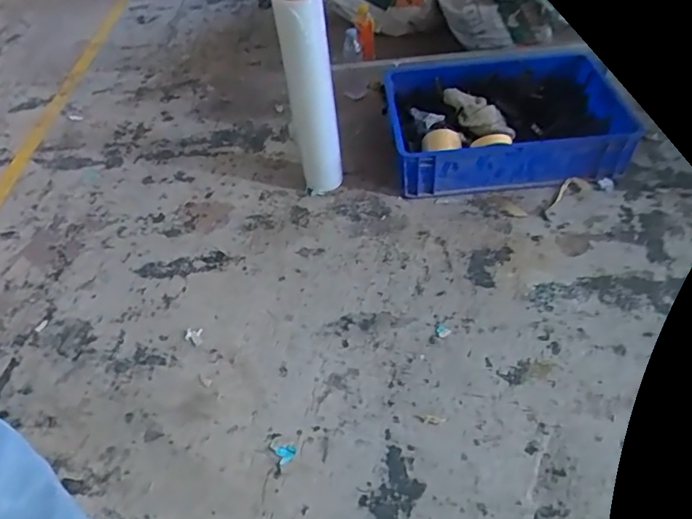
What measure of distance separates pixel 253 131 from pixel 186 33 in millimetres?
861

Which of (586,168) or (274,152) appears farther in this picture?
(274,152)

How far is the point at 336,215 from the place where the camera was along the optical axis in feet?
4.601

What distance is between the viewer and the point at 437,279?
124.2 cm

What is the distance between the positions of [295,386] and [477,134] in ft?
2.515

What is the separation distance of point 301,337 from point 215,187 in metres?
0.556

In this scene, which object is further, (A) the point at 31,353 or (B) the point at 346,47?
(B) the point at 346,47

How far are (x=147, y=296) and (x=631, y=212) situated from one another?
1160 mm

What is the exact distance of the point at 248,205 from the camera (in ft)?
4.763

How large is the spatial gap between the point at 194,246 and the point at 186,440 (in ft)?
1.695

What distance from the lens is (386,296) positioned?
1218 millimetres

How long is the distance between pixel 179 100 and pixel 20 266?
30.13 inches

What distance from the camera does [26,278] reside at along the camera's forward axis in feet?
4.339

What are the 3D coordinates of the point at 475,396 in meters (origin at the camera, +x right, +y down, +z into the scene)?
(0.245, 0.260, 1.038)

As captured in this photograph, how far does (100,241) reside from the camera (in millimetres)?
1387

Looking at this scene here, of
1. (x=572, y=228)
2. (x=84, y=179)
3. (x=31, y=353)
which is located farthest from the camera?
(x=84, y=179)

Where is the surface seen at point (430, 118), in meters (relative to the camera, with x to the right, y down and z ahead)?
(0.213, -0.354, 1.375)

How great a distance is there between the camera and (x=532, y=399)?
1021 mm

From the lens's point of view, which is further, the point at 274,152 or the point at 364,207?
the point at 274,152

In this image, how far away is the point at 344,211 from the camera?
1.408 metres

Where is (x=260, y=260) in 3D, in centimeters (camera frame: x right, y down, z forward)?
(-20.5, 0.3, 131.1)

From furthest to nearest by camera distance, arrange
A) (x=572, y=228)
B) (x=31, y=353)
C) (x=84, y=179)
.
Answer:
(x=84, y=179) → (x=572, y=228) → (x=31, y=353)

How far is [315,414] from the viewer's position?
40.67 inches
